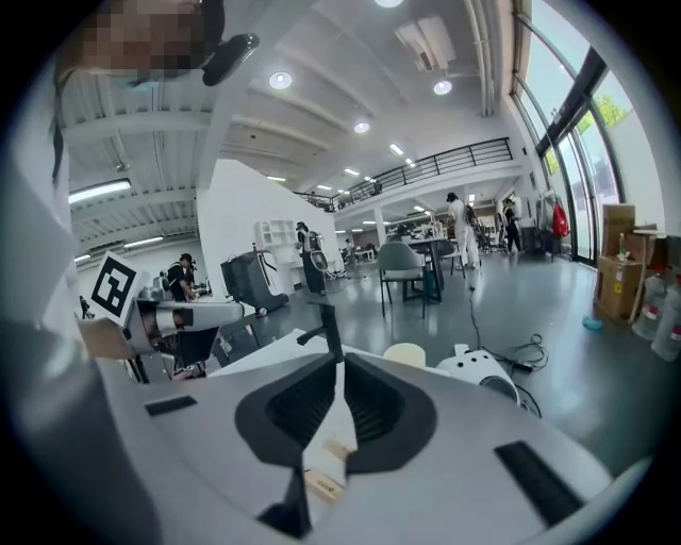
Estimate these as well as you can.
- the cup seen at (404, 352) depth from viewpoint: 0.30 m
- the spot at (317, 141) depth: 6.10 m
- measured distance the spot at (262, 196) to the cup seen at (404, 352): 4.52 m
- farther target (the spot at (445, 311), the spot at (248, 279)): the spot at (248, 279)
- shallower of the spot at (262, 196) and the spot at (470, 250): the spot at (470, 250)
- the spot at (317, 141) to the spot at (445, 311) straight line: 8.32 m
